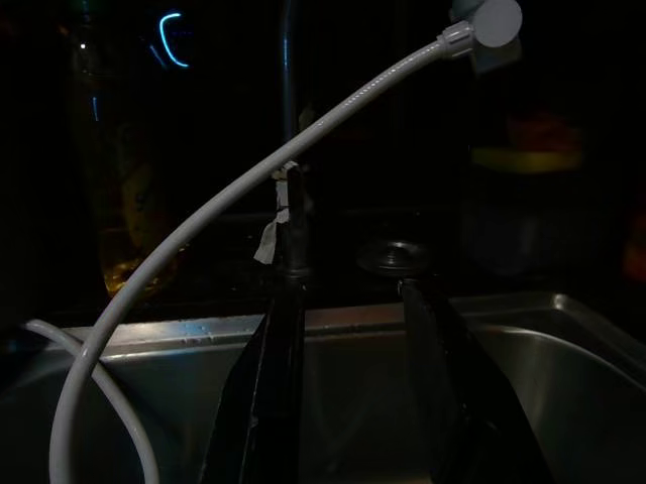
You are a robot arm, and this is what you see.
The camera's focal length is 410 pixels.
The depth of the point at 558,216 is 37 cm.
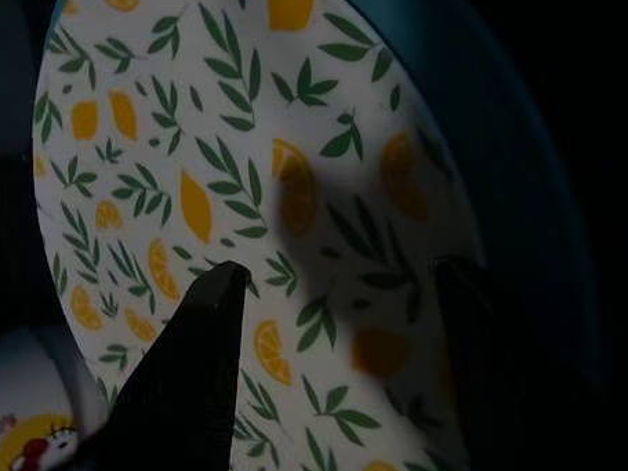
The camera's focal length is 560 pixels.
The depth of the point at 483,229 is 10 cm.
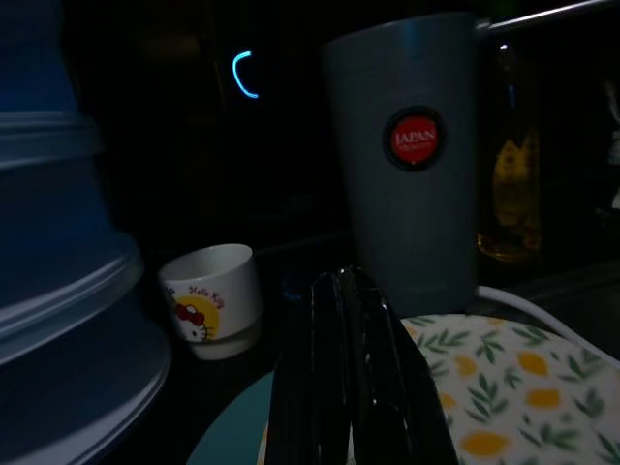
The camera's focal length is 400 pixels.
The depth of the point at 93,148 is 27 cm.
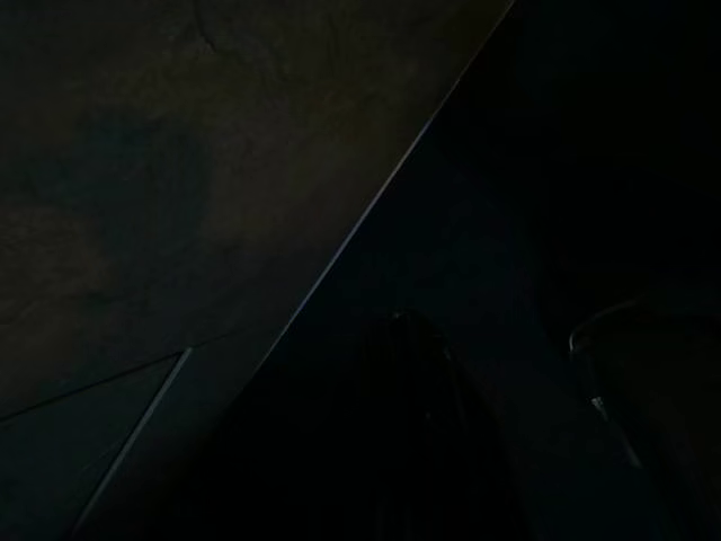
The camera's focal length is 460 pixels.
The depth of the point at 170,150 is 20 cm.
